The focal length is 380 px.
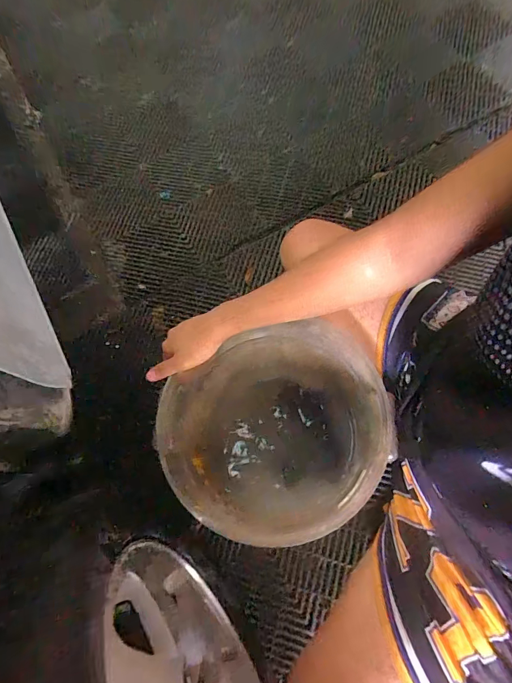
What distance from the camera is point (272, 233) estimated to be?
3.108 ft

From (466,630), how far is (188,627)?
323 mm

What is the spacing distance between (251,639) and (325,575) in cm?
16.5

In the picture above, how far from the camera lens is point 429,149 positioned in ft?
3.124

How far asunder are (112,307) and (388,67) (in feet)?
2.574

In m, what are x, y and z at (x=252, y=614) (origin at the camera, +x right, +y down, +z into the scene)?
(-0.006, 0.484, 0.666)

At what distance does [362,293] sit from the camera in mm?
424

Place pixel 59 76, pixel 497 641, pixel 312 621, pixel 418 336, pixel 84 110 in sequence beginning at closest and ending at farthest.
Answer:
pixel 497 641, pixel 418 336, pixel 312 621, pixel 59 76, pixel 84 110

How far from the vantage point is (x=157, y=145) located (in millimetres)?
1099

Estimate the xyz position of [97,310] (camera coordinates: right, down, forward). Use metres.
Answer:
(-0.379, -0.074, 0.918)

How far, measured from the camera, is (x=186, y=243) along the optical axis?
100.3 cm

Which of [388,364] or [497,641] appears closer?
[497,641]

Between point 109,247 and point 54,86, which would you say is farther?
point 109,247

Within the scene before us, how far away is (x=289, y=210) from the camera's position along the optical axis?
38.03 inches

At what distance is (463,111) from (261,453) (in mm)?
961

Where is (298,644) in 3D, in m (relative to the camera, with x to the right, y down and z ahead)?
(0.074, 0.525, 0.648)

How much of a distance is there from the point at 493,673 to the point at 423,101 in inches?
40.63

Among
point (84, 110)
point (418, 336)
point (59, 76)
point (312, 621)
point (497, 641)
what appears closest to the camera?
point (497, 641)

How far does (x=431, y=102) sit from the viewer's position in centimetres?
89.2

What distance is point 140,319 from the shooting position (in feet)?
2.993

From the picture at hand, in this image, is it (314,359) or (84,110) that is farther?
(84,110)

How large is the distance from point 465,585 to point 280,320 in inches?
14.26

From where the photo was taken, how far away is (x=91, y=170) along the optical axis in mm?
1043
